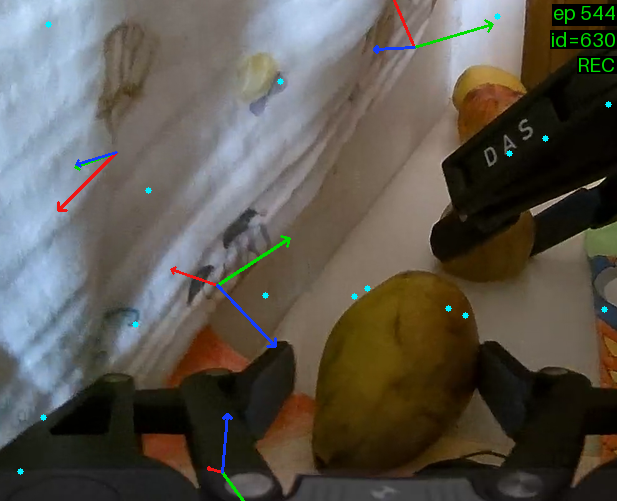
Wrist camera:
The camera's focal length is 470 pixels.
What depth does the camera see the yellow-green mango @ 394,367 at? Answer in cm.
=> 11.6 cm.
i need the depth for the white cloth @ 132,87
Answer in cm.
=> 8.4 cm.
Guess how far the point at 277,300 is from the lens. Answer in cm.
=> 19.4 cm.
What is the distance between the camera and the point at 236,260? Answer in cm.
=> 13.4 cm.
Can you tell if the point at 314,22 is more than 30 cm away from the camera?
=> Nope.
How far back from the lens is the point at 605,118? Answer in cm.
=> 9.4 cm.
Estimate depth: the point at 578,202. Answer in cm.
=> 18.3 cm.
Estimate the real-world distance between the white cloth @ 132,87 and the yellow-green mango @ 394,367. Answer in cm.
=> 9.1 cm.
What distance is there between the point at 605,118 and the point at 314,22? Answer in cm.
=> 9.1 cm.
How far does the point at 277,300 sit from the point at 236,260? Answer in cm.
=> 6.3 cm.
